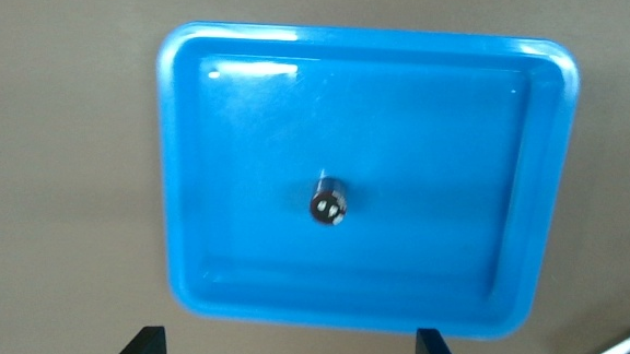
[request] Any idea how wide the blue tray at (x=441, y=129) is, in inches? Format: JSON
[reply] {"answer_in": 13.1}
